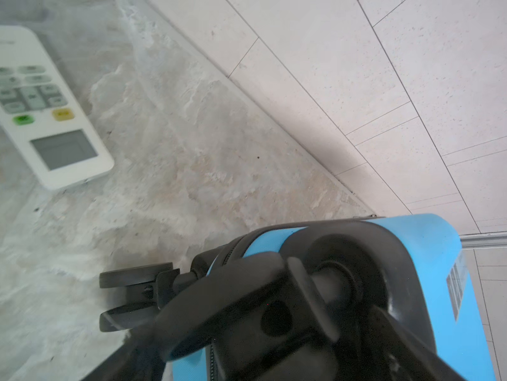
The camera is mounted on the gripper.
horizontal and vertical fingertip correction for the white remote control (cm; positive means right and up):
[-20.5, 8.6]
the black wheel at (126, 277) left or right of hand:
left
tool tip to the black wheel at (126, 277) along axis (cm):
7.7
